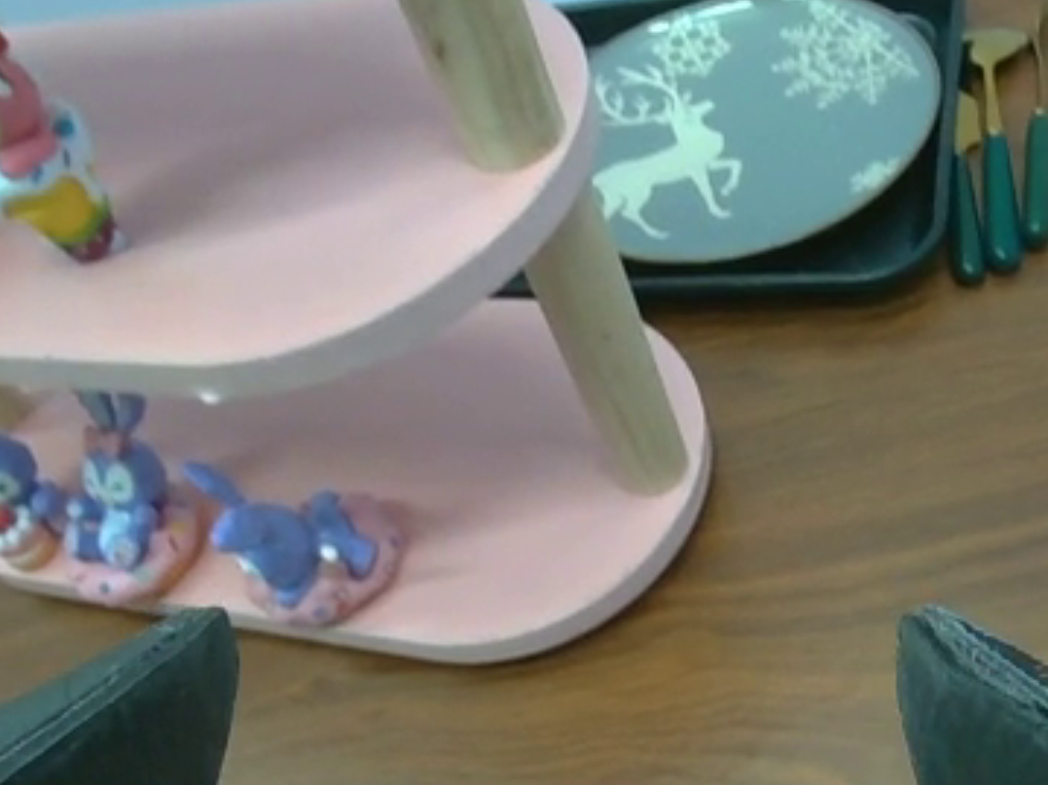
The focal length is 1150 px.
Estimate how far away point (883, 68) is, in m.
0.578
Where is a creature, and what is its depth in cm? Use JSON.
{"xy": [24, 147], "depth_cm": 31.7}
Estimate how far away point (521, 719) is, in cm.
44.2
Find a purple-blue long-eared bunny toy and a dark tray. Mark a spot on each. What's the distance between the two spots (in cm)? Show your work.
Purple-blue long-eared bunny toy: at (121, 506), depth ≈ 48.4 cm
Dark tray: at (874, 255), depth ≈ 51.9 cm
Offset in the image plane ≈ 34.6 cm
Depth offset = 51.9 − 48.4 = 3.5 cm
Distance = √(offset in the image plane² + depth offset²) = √(34.6² + 3.5²) = 34.8 cm
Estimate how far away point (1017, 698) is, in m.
0.110
